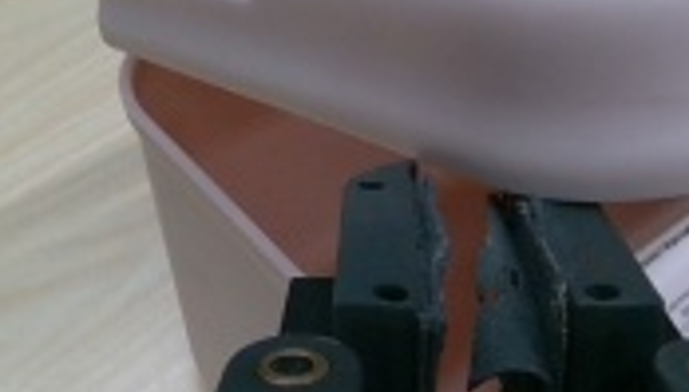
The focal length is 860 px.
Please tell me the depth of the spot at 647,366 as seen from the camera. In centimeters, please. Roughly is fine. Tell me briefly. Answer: The distance between the lens and the spot at 647,366 is 7 cm.
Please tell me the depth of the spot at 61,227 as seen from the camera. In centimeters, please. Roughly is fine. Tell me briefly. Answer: The distance between the lens and the spot at 61,227 is 33 cm.
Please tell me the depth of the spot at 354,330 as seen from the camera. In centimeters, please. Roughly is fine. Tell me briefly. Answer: The distance between the lens and the spot at 354,330 is 8 cm.
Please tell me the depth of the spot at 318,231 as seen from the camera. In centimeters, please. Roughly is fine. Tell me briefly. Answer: The distance between the lens and the spot at 318,231 is 28 cm.
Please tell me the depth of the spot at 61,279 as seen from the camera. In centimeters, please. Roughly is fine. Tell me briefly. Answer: The distance between the lens and the spot at 61,279 is 31 cm.
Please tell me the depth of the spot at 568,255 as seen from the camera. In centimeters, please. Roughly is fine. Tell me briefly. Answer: The distance between the lens and the spot at 568,255 is 8 cm.
